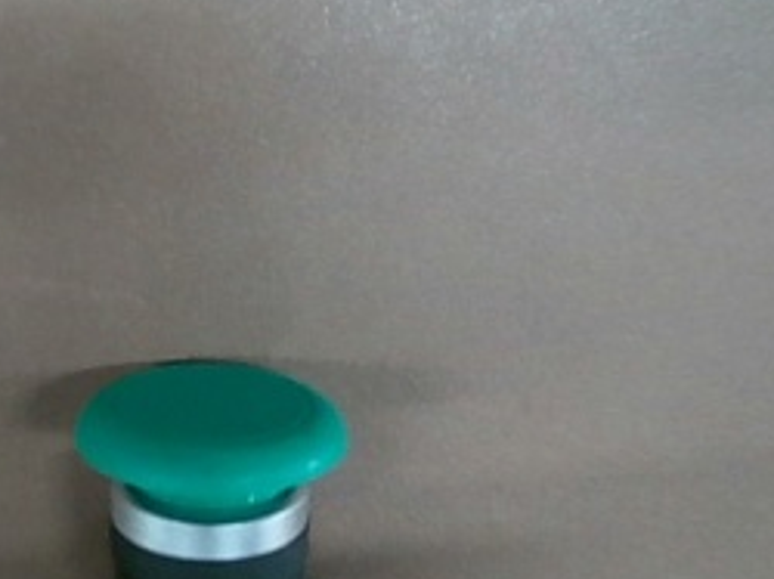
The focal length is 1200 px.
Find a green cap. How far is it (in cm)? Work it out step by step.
Position in the image: (208, 441)
Edges: (78, 442), (345, 442)
Size in pixels = 345 - 78 = 267 px
Real size ≈ 3.8 cm
Distance from the camera = focal length * real size / size in pixels = 1200 * 3.8 / 267 = 17.1 cm
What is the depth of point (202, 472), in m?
0.17
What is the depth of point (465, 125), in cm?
18.6
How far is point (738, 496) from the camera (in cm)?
20.6
